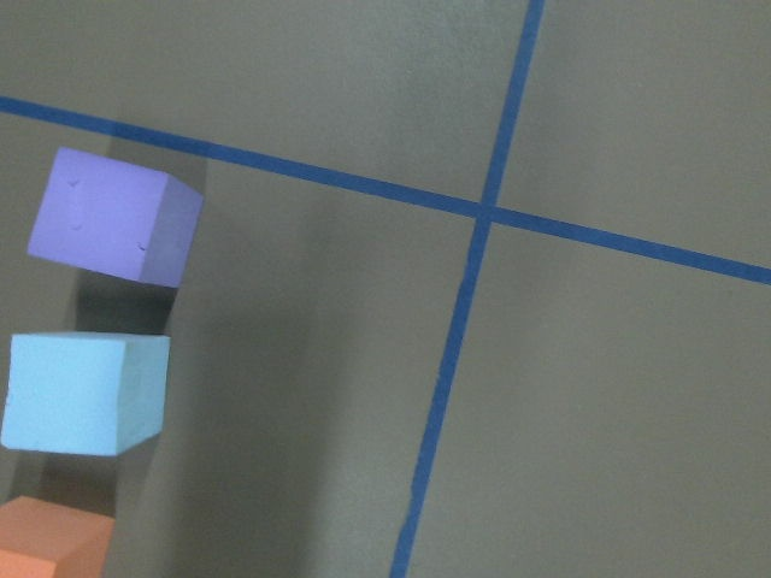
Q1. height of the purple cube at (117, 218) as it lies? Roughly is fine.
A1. 62 mm

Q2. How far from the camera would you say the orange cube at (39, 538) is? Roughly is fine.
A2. 301 mm

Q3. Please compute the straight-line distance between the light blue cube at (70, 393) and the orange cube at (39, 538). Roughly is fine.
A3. 94 mm

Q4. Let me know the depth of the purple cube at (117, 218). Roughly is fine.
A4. 291 mm

